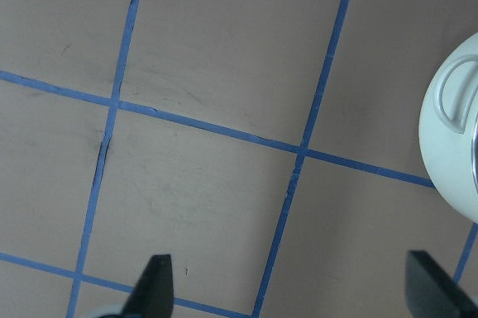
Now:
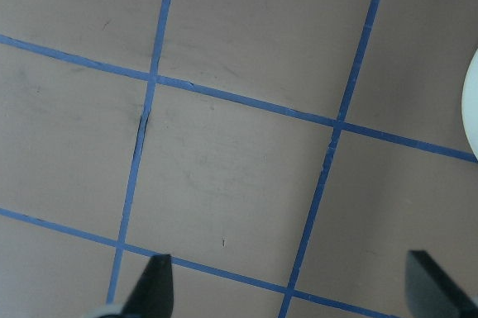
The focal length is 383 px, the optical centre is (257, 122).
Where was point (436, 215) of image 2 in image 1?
[397, 240]
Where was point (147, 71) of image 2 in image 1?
[109, 96]
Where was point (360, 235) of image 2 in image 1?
[324, 261]
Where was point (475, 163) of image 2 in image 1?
[433, 189]
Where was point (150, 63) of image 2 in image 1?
[112, 88]
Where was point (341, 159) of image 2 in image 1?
[304, 185]
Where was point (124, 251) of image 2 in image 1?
[82, 282]
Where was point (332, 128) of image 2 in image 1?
[295, 154]
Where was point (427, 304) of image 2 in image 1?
on the gripper
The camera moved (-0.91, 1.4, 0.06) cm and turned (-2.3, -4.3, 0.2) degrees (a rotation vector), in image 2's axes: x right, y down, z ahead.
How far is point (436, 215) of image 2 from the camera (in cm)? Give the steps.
Match in image 1: (397, 240)
Lens distortion: small
Corrected for the turn = (397, 240) rotated by (2.3, 4.3, -0.2) degrees = (429, 226)
Shift in y = 226 − 215 = 11 px
Pixels from centre = 226 − 122 = 104 px
Depth = (focal length × move down − pixels from centre × move ahead) / shift = (383 × 1.4 − 104 × 0.06) / 11 = (536.2 − 6.24) / 11 = 529.96 / 11 = 48.2 cm
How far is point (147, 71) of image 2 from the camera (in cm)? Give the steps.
Match in image 1: (109, 96)
Lens distortion: small
Corrected for the turn = (109, 96) rotated by (2.3, 4.3, -0.2) degrees = (141, 82)
Shift in y = 82 − 71 = 11 px
Pixels from centre = 82 − 122 = -40 px
Depth = (focal length × move down − pixels from centre × move ahead) / shift = (383 × 1.4 − (-40) × 0.06) / 11 = (536.2 − (-2.4)) / 11 = 538.6 / 11 = 49.0 cm
